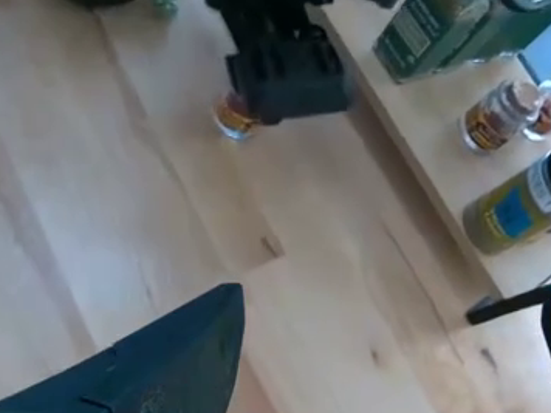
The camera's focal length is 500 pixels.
**Question:** How wide is the spice jar at (x=499, y=116), for grasping purposes? A rough figure will do.
**Answer:** 4 cm

**Question:** How long does the spice jar at (x=499, y=116) measure from end to end? A rough figure will do.
**Answer:** 7 cm

**Question:** Give the depth of the spice jar at (x=499, y=116) relative to the camera. A rough figure will do.
**Answer:** 39 cm

